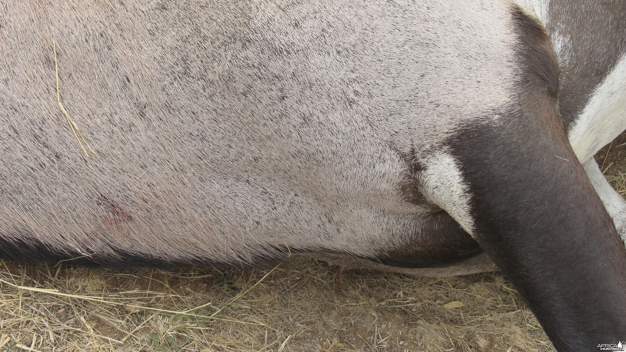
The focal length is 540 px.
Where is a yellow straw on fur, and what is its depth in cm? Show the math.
Location: (66, 113)
Edge pixels: (52, 39), (87, 155)
Size in pixels = sqrt((87 - 52)**2 + (155 - 39)**2) = 121 px
Real size ~ 17.0 cm
Depth = focal length * real size / size in pixels = 540 * 17.0 / 121 = 75.9 cm
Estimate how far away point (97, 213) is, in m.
0.799
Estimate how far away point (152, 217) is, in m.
0.810
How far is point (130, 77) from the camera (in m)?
0.742
